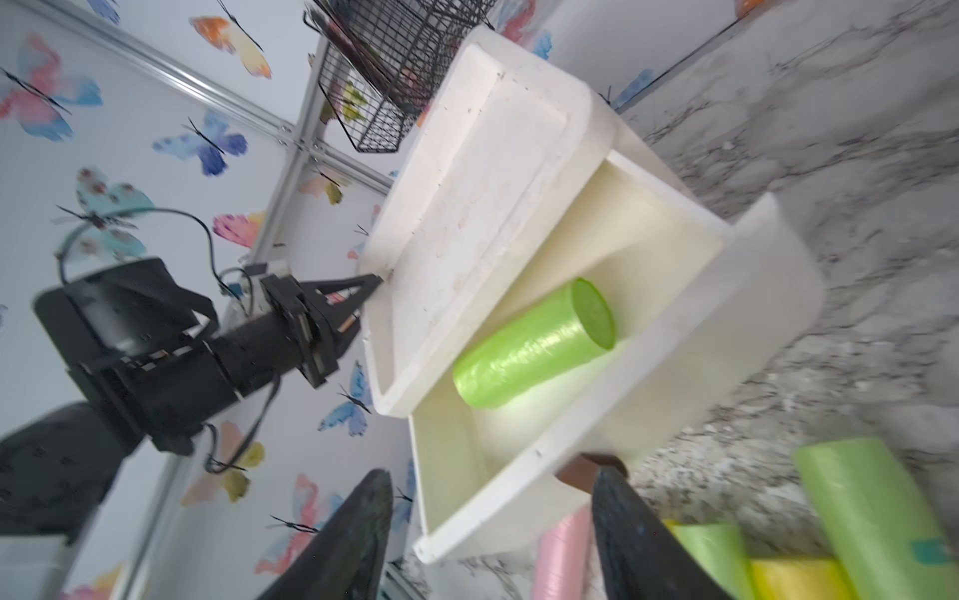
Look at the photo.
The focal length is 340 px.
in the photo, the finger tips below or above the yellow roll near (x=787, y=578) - Above.
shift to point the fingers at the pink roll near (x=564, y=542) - Right by 83 mm and down by 273 mm.
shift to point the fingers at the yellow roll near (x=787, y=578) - Right by 195 mm and down by 158 mm.
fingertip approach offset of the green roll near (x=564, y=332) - 116 mm.
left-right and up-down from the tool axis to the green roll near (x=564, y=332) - Right by 50 mm and down by 23 mm.
